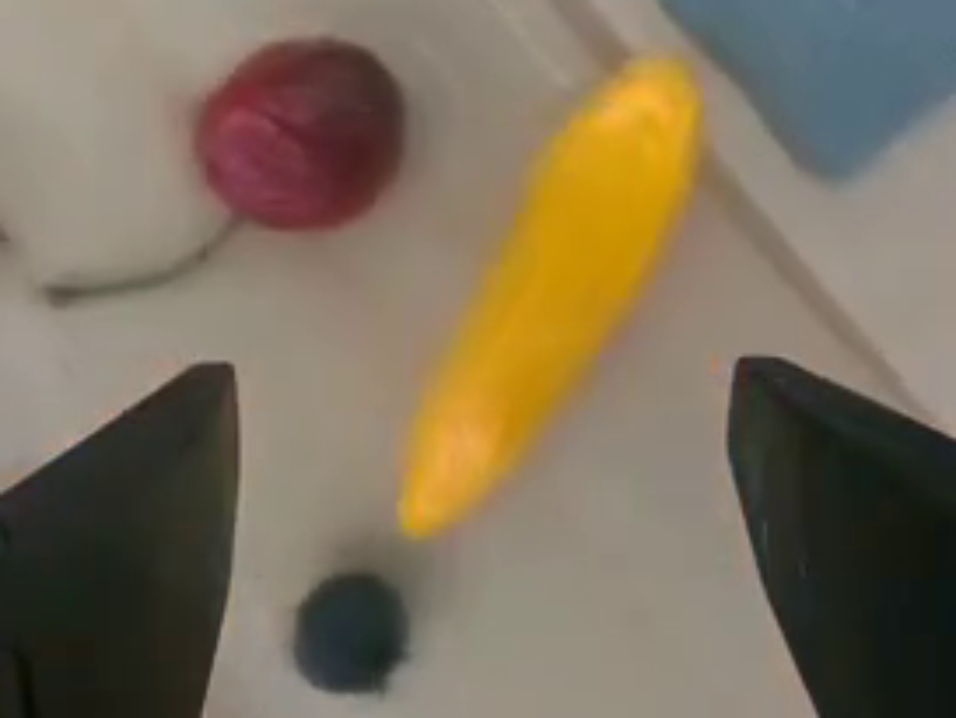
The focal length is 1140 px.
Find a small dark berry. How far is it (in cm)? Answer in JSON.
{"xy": [351, 628], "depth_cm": 14.3}
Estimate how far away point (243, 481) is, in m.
0.149
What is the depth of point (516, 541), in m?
0.146
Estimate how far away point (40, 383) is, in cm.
15.1
